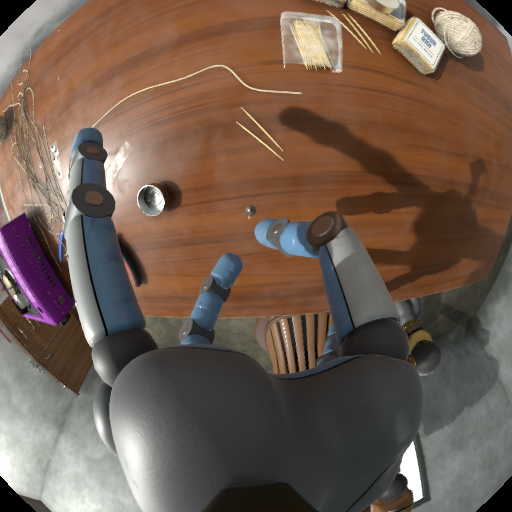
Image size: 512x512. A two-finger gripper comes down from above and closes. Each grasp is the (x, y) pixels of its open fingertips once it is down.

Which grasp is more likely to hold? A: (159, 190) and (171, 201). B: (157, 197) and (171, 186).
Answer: B

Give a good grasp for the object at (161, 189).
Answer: [[156, 197], [173, 186]]

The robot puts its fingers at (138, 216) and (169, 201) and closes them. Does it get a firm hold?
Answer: No

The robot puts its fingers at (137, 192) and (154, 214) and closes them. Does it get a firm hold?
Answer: No

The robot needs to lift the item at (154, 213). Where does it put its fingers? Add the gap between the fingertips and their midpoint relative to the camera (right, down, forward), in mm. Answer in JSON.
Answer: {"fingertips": [[138, 209], [153, 199]], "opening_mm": 28, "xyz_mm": [-138, -65, 224]}

